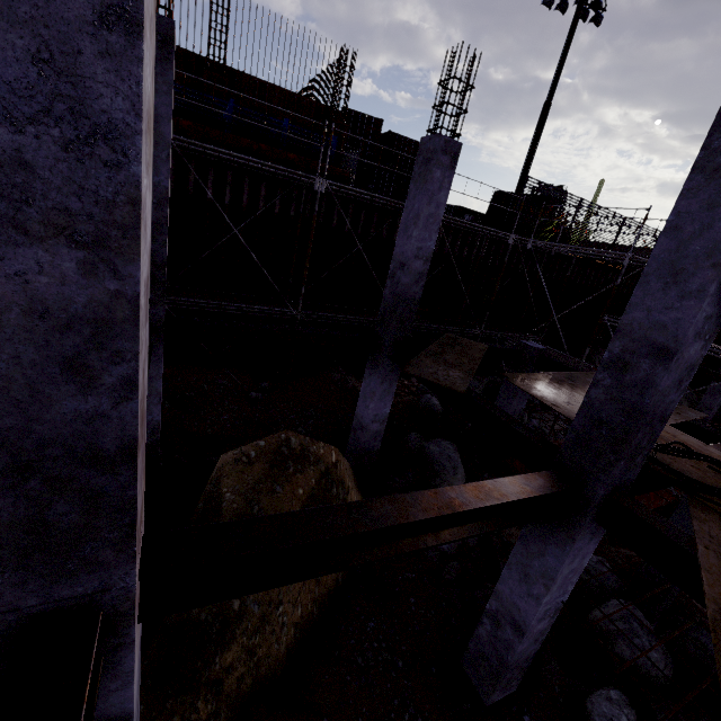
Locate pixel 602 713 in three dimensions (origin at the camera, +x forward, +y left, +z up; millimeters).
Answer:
(5637, -3778, -5522)

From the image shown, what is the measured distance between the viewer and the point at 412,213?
291 inches

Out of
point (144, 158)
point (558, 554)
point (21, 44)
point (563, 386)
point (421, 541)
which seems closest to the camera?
point (21, 44)

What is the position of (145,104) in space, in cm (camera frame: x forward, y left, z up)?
(129, 77, 92)

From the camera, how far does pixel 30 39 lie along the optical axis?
3.41ft

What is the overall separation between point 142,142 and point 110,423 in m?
1.10

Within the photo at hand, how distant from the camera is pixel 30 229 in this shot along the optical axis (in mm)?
1194

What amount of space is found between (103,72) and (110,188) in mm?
332

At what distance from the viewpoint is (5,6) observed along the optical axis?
3.26ft

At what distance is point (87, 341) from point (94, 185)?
22.3 inches

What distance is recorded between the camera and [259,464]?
5512 mm

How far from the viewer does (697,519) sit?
12.9 feet

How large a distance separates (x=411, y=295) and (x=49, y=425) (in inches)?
280

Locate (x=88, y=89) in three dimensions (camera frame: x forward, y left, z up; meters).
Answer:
(1.12, 0.85, 0.85)

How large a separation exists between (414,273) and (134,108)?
6892 millimetres

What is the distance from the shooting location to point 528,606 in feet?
15.5

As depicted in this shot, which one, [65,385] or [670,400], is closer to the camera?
[65,385]

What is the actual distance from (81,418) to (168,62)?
5.59m

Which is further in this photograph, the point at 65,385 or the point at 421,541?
the point at 421,541

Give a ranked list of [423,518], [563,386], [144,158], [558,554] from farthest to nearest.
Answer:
[563,386], [558,554], [423,518], [144,158]

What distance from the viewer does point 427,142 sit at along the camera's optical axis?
706 centimetres

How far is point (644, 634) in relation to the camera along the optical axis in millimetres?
6691
